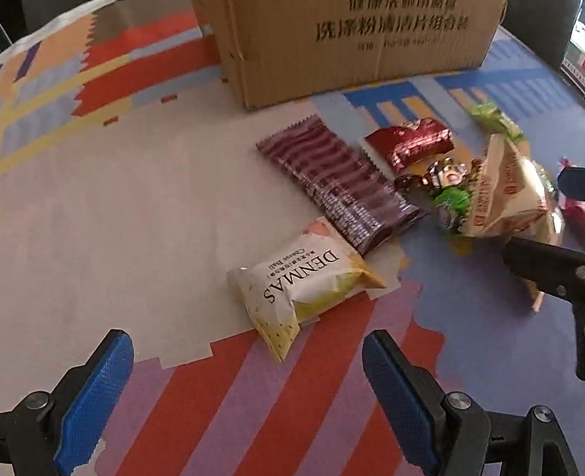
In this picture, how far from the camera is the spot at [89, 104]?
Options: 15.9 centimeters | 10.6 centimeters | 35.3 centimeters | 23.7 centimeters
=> 23.7 centimeters
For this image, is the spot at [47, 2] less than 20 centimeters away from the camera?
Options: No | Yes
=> No
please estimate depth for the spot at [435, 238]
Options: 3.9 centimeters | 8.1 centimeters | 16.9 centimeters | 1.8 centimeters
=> 16.9 centimeters
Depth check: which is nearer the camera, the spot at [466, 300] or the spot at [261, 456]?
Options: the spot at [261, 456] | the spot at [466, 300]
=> the spot at [261, 456]
